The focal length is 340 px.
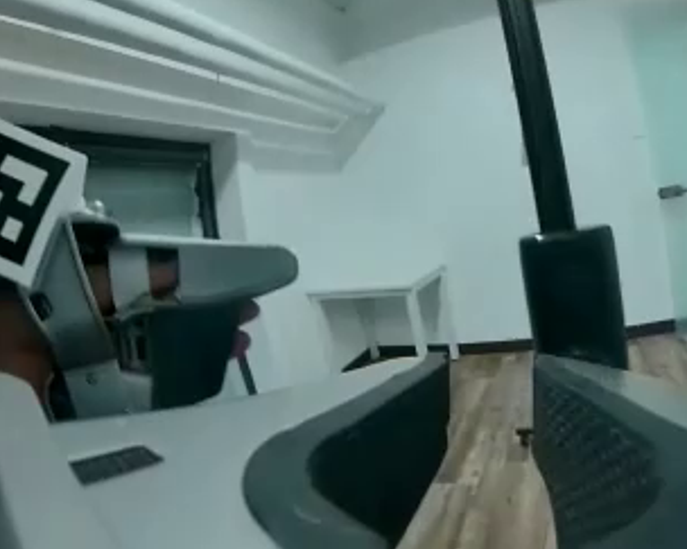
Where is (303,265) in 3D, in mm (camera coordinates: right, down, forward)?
(-275, -60, 2531)

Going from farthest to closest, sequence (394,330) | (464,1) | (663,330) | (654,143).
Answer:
(394,330) → (464,1) → (663,330) → (654,143)

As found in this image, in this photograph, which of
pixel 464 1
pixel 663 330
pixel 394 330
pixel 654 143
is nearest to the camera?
pixel 654 143

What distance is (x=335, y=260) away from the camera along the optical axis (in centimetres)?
279.9

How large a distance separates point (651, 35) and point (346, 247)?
2812 millimetres

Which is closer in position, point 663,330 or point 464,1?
point 663,330

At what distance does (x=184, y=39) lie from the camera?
141.3 cm

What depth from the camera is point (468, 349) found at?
2.592 metres

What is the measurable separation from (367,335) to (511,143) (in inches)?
77.97

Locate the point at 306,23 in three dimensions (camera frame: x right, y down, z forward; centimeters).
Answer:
(-44.3, -190.7, 235.9)

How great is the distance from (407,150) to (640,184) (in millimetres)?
1710

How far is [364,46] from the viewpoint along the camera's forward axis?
8.405 ft

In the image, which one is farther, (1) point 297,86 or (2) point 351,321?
(2) point 351,321

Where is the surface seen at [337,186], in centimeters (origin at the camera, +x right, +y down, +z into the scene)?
(-6.7, -70.8, 283.0)

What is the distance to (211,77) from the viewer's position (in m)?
1.730

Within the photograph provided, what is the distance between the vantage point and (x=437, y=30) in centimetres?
210.0

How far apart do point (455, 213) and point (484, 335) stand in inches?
38.12

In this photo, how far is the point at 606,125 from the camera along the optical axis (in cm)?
154.4

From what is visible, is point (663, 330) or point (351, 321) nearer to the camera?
point (663, 330)

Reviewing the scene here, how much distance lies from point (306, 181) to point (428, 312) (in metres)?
1.360

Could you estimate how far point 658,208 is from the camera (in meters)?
1.479

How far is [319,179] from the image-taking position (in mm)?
2665

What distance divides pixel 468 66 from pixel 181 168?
2044mm
